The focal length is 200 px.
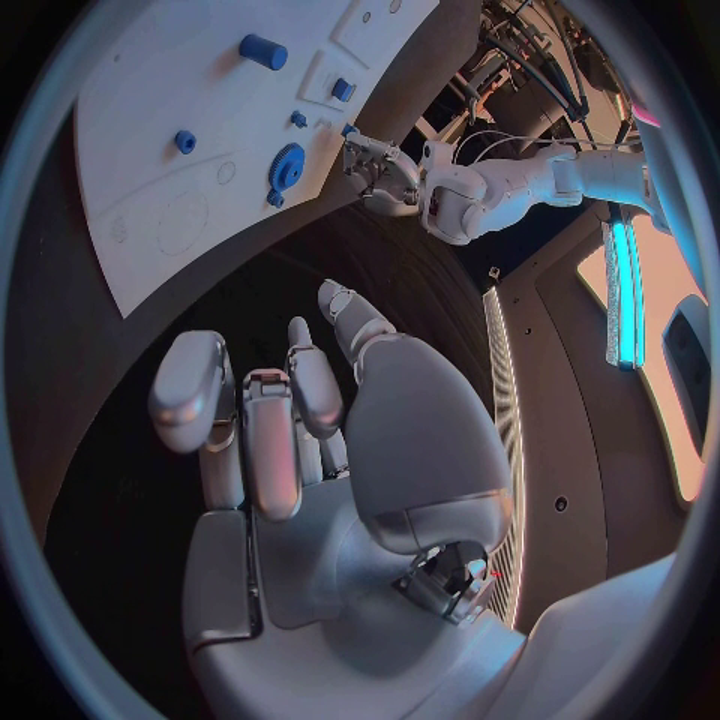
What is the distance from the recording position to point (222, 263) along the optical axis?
0.892 ft

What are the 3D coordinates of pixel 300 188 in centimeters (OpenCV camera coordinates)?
(-9.5, -24.5, 30.5)

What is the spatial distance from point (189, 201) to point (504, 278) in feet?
11.046

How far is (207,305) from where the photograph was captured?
277mm

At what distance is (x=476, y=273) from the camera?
2.442 metres

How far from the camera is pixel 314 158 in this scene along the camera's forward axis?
0.267 meters

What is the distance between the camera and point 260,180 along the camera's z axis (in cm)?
20.8

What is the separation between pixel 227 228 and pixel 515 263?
11.083ft

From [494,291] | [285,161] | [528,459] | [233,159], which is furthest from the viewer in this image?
[494,291]

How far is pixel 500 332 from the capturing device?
1882mm

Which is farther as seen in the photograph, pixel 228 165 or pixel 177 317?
pixel 177 317

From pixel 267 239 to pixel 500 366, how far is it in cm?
199.5

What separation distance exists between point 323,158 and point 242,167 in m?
0.177

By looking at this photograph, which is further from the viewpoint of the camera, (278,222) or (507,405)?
(507,405)

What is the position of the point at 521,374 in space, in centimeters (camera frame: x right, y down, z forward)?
(143.1, 9.9, 138.5)

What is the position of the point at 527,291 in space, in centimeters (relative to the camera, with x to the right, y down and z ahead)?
(206.4, -65.1, 184.2)

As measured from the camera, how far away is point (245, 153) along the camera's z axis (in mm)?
156

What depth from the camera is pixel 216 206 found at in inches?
6.82

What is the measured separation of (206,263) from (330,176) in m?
0.300

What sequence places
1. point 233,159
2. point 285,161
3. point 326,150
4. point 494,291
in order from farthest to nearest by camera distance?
1. point 494,291
2. point 326,150
3. point 285,161
4. point 233,159

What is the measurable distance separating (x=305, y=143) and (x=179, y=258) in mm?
210

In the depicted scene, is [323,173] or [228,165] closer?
[228,165]

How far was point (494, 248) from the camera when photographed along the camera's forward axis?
2.279 m
